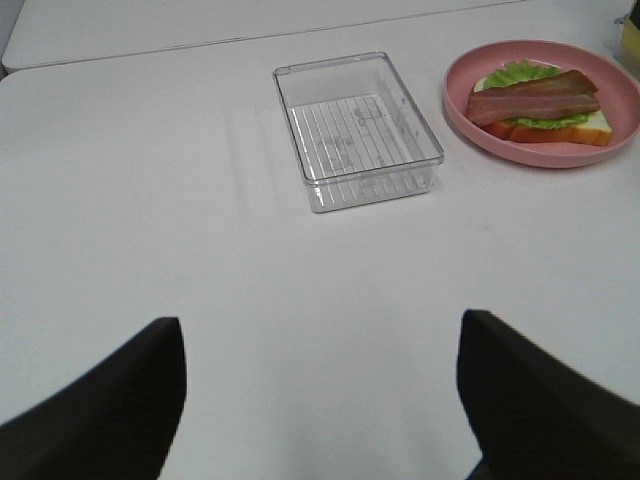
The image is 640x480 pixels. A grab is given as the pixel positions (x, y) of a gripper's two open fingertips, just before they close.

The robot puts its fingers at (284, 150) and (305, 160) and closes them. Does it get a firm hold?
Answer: No

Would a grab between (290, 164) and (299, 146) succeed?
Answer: No

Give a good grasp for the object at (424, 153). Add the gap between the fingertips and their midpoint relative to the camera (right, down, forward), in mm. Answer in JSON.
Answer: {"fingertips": [[382, 122], [424, 111]], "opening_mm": 51, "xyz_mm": [93, -110, 536]}

